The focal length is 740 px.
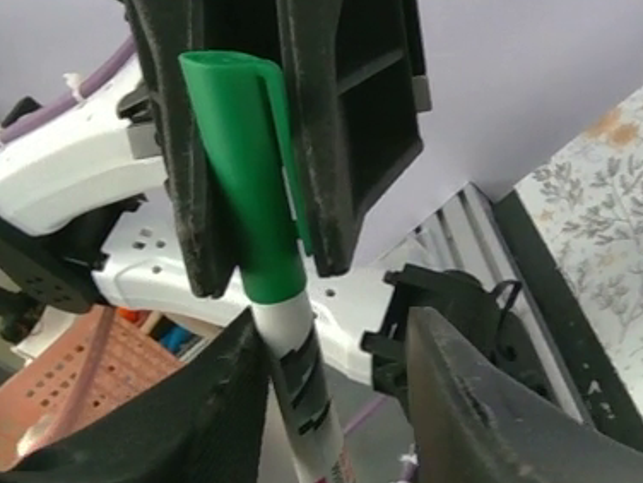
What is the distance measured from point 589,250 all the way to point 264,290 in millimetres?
515

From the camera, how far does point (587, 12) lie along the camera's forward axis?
677mm

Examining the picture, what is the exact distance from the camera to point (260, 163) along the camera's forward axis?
4.50 inches

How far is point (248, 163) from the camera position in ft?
0.374

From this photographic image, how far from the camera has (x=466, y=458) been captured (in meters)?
0.079

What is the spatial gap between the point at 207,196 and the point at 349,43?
0.223 feet

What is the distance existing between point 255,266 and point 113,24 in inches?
23.68

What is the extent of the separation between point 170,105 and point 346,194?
0.033 metres

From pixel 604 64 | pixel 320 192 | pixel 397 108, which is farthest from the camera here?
pixel 604 64

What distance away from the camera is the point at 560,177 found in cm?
67.1

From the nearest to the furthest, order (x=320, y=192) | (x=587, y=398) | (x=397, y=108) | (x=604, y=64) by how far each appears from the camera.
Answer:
(x=320, y=192) < (x=397, y=108) < (x=587, y=398) < (x=604, y=64)

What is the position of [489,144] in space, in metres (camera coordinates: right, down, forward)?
(0.172, -0.098, 0.748)

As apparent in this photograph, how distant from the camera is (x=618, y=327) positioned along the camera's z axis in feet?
1.701

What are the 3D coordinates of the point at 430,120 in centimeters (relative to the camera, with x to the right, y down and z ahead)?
(10.8, -11.9, 72.8)

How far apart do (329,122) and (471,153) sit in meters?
0.655

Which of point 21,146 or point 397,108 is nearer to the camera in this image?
point 397,108

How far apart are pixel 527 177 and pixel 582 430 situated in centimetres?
64.8

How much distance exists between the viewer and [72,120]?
0.399 m

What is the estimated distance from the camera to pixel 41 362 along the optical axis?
0.932 meters

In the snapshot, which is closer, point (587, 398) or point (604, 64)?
point (587, 398)

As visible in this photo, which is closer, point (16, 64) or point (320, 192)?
point (320, 192)

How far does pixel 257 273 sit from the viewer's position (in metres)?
0.122

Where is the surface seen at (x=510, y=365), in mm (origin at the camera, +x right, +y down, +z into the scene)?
(140, 92, 546)
